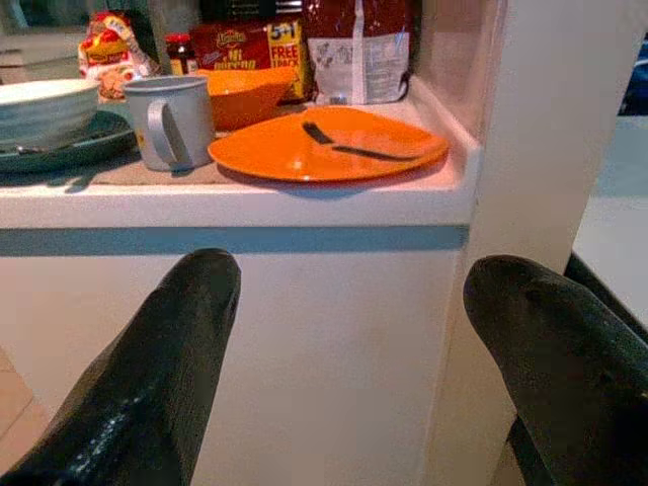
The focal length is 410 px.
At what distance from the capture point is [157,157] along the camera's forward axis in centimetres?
37.6

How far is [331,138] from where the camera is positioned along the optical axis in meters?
0.433

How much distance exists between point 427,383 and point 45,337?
1.454ft

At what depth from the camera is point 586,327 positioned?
0.219 feet

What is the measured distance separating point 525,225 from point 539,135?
0.247 feet

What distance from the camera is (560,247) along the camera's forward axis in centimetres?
34.3

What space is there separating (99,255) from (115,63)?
0.395m

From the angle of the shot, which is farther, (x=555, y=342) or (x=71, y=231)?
(x=71, y=231)

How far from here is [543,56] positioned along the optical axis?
10.62 inches

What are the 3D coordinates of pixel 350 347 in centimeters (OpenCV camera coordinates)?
(2.8, 11.5, 43.6)

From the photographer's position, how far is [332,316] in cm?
41.5

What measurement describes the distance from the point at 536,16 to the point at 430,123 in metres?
0.191

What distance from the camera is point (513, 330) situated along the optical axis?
3.30 inches

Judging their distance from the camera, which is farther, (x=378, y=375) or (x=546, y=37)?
(x=378, y=375)

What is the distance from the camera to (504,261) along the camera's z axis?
0.092 m

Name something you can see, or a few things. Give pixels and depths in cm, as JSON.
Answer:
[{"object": "red box", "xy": [254, 48], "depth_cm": 61.4}, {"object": "dark bag", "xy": [360, 46], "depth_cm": 58.4}]

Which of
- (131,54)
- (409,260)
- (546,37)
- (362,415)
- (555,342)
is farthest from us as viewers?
(131,54)

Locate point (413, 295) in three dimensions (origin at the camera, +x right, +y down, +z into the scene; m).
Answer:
(0.085, 0.053, 0.392)
